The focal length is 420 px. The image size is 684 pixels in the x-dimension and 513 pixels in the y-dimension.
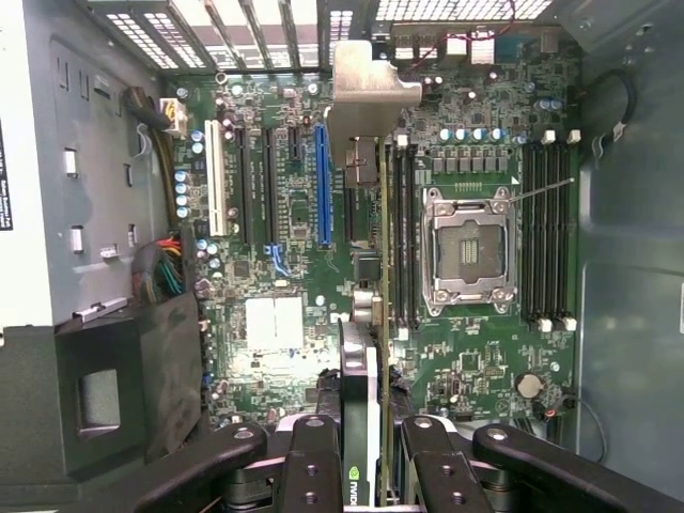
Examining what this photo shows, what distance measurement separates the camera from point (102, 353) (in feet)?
0.67

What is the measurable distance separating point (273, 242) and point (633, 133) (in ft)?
0.87

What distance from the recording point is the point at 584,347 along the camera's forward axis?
33.9 cm

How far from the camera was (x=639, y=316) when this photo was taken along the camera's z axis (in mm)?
278

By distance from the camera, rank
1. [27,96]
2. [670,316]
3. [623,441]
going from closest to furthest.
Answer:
1. [27,96]
2. [670,316]
3. [623,441]

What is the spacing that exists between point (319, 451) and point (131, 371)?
0.16 meters

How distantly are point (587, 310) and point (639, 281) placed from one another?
0.06 m

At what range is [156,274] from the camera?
27.6 cm

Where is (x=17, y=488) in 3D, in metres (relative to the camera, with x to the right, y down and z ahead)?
(-0.154, 0.108, 0.198)

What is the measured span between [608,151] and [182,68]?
0.32 meters

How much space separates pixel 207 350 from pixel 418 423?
0.26 m

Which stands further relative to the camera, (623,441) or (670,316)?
(623,441)

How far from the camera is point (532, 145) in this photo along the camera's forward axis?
32.7cm

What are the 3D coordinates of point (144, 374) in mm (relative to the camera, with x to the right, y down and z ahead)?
(-105, 61, 224)

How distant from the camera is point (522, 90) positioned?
32.9cm

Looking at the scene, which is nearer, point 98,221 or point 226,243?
point 98,221

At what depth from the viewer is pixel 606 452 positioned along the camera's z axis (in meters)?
0.32

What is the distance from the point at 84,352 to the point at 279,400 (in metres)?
0.18

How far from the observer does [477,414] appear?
353mm

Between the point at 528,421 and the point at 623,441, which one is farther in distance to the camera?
the point at 528,421

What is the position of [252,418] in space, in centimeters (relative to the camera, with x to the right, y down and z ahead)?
(-7.3, 12.9, 34.5)

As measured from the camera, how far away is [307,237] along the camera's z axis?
33.3cm

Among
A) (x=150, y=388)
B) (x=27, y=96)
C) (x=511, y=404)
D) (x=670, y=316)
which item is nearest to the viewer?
(x=27, y=96)
